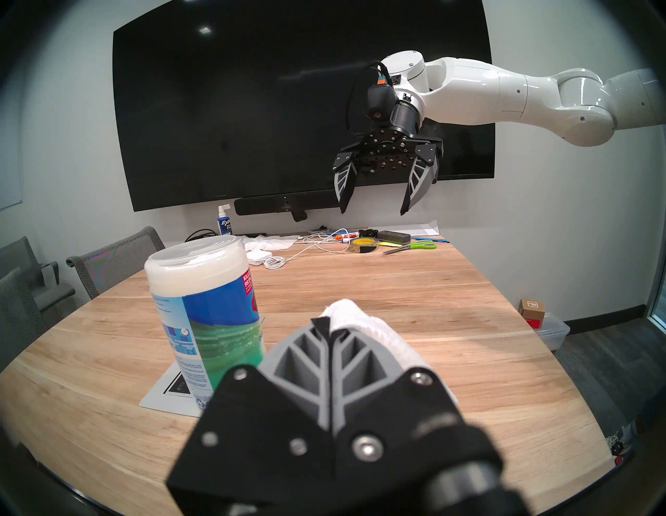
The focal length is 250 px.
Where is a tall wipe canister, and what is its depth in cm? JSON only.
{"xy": [199, 282], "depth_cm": 22.8}
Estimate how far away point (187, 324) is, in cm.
23.5
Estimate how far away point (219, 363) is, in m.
0.257
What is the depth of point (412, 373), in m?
0.077
